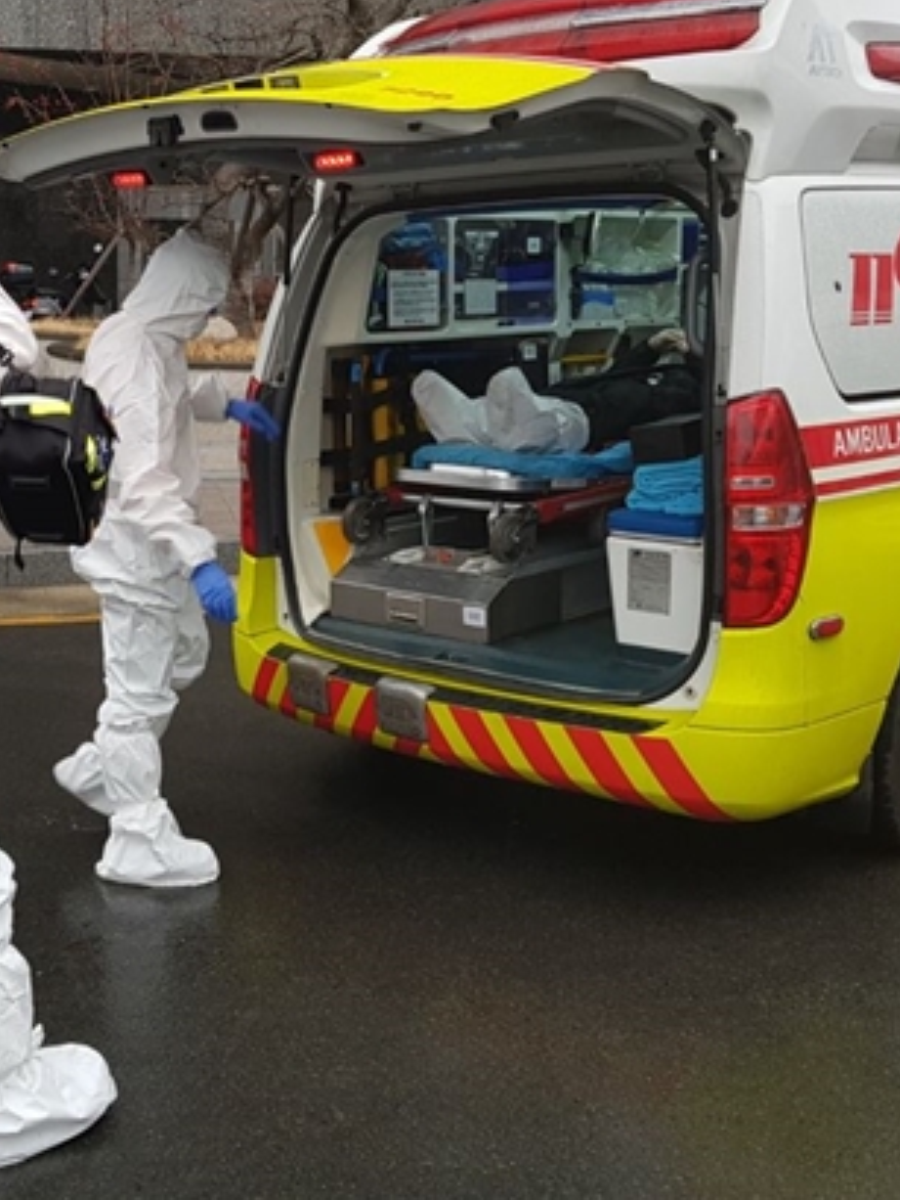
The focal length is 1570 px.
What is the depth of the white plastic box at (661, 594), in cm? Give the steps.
Edge pixels: (660, 537), (659, 652)
Actual size: about 30.7 cm
Size in the image = sqrt((660 - 659)^2 + (652 - 537)^2) = 115 px
Distance = focal length * actual size / size in the image = 1570 * 30.7 / 115 = 419.1 cm
